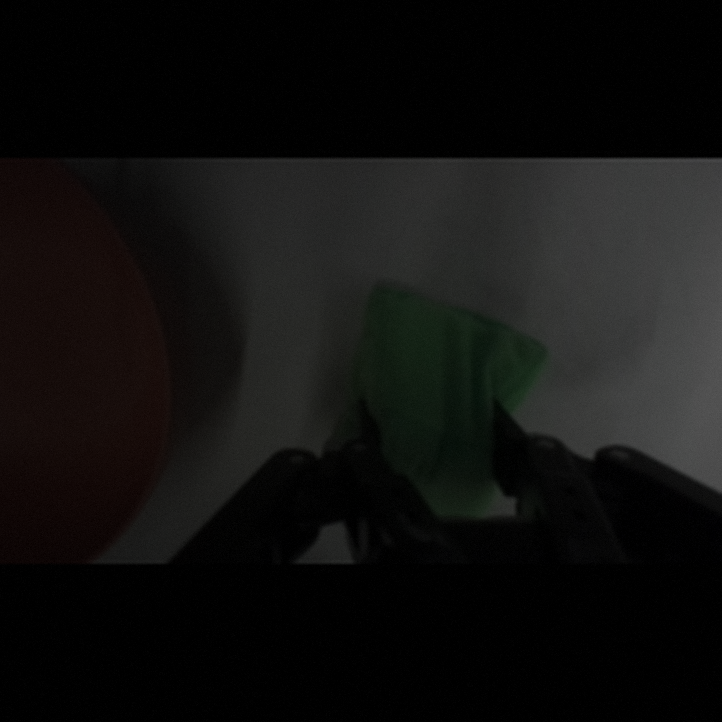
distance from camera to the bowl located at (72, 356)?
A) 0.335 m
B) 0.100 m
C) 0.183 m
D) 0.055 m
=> C
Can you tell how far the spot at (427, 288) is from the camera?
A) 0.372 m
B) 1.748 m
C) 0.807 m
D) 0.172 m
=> D
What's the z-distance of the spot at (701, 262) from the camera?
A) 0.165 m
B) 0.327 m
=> A
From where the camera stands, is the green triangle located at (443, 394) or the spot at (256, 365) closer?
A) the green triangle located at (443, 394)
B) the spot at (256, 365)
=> A
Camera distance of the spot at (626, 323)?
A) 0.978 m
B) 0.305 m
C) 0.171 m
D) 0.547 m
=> C
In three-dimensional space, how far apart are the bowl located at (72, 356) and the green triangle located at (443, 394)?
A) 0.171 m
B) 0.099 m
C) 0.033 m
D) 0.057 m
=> A
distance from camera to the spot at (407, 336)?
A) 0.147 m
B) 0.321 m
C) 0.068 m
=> A
